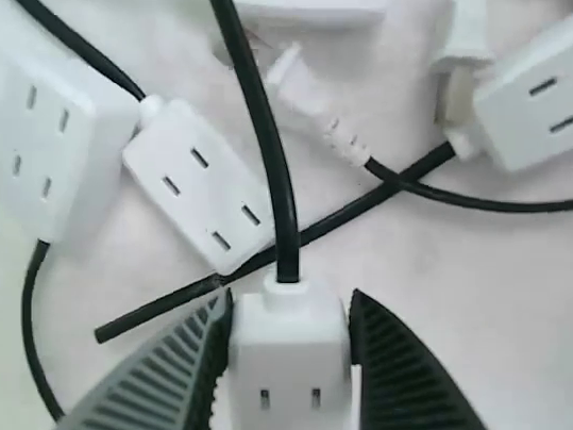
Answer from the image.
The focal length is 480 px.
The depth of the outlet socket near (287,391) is 11.1 centimetres.
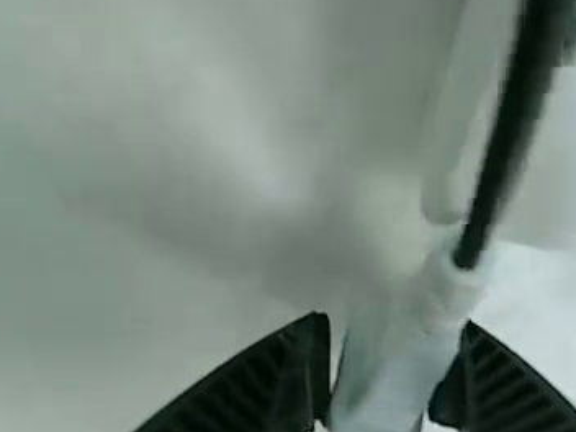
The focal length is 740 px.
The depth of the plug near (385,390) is 10.8 centimetres.
